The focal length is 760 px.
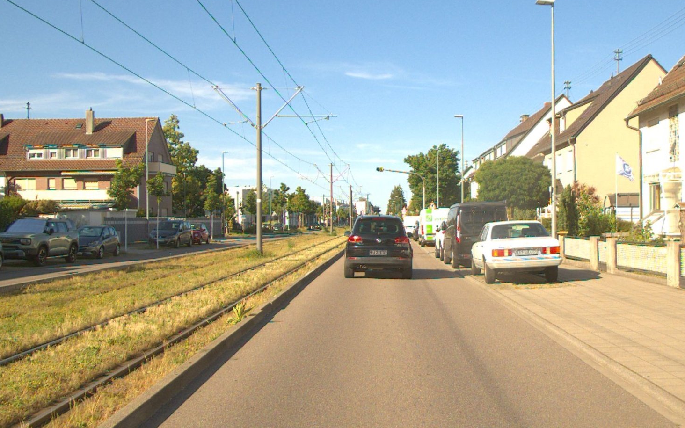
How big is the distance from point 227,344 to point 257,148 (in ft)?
79.2

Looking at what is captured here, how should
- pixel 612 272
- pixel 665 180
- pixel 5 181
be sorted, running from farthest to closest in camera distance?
pixel 5 181
pixel 665 180
pixel 612 272

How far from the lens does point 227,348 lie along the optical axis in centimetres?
889

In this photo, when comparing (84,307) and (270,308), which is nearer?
(270,308)

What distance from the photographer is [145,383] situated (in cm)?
707

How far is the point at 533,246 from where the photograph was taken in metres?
17.3

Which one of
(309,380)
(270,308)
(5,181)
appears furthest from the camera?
(5,181)

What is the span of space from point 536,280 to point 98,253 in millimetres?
23729

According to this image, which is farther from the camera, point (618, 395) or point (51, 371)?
point (51, 371)

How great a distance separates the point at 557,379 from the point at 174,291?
36.2 feet

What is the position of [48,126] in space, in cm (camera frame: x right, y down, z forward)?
(-3044, -869, 8071)

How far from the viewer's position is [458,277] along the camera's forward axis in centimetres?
2068

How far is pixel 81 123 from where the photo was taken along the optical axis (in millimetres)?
80484

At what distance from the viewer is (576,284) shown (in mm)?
16633

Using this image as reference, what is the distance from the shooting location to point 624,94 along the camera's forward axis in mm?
45164

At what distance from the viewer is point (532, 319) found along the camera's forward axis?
1162 centimetres

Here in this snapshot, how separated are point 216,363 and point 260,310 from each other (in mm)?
3678

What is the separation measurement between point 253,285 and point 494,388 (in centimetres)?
1139

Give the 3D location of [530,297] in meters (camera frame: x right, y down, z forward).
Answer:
(3.59, 1.53, 14.26)

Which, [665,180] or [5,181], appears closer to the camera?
[665,180]

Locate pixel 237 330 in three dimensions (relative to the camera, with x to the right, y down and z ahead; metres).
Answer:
(-1.33, 1.41, 9.69)

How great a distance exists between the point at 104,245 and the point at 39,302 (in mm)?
22115

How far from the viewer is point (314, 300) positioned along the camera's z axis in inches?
573
